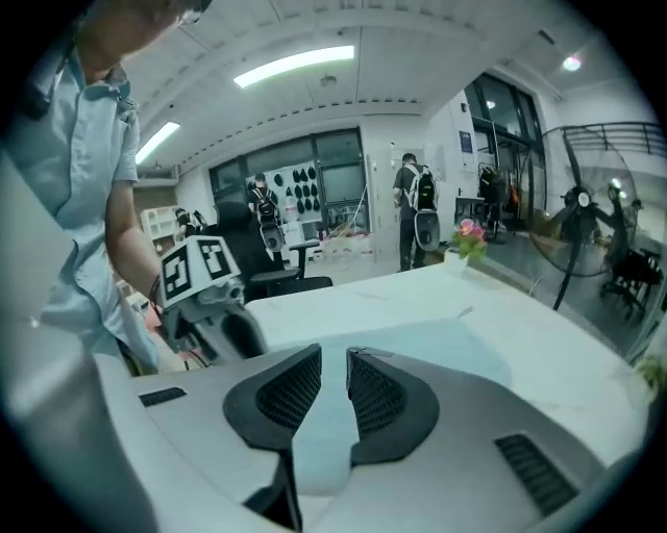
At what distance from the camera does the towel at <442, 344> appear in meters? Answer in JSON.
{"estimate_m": 0.21}
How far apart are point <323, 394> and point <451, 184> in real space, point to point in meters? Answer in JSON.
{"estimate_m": 3.61}
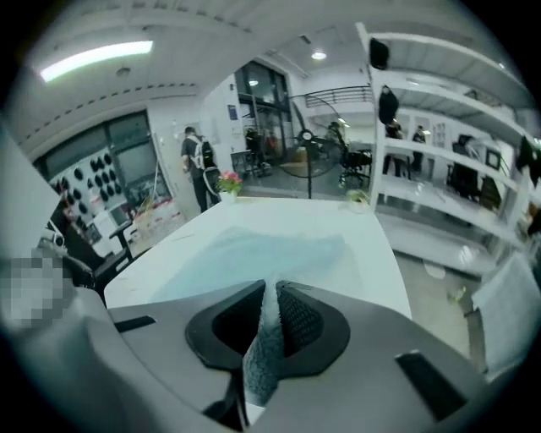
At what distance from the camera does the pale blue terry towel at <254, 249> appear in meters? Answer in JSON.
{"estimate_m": 0.31}
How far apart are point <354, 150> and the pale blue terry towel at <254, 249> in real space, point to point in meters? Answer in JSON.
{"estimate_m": 2.58}
